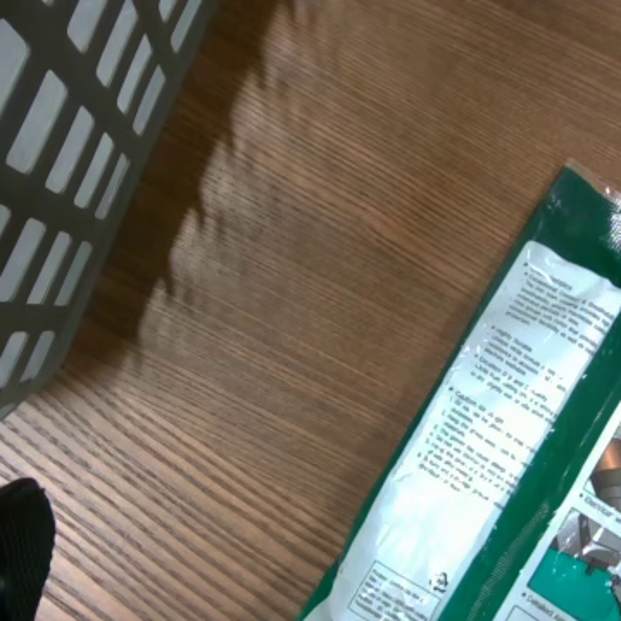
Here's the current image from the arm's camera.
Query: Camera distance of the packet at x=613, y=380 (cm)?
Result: 24.6 cm
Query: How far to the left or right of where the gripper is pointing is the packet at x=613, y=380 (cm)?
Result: 11.9 cm to the right
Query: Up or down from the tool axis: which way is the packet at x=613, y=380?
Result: down
